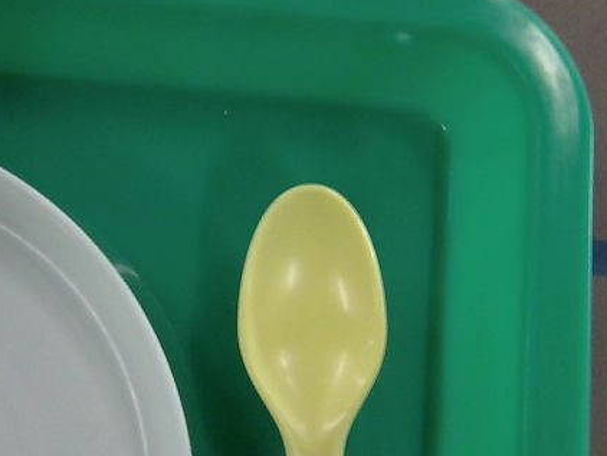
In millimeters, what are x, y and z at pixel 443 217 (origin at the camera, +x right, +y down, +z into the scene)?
(38, -3, 184)

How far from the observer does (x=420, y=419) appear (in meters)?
0.176

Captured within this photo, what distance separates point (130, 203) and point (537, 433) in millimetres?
114

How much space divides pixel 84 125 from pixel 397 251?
0.091m

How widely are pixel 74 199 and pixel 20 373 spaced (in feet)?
0.152

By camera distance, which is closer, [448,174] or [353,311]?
[353,311]

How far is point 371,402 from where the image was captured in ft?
0.575

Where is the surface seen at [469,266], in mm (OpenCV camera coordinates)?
(43, 10, 174)

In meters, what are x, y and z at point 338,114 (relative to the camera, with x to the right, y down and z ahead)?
(0.010, -0.031, 0.186)

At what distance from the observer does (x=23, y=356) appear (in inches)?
6.48

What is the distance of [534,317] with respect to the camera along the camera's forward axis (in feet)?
0.504

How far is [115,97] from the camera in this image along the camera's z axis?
180 millimetres

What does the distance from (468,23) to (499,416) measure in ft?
0.303

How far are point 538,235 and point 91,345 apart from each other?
111 mm

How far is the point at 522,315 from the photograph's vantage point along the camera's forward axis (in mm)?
155

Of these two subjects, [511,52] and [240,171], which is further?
[240,171]

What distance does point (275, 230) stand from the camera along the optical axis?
0.160m

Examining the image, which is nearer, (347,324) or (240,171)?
(347,324)

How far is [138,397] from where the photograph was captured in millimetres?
161

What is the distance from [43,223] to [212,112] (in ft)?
0.179

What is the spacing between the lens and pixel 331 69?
174 mm
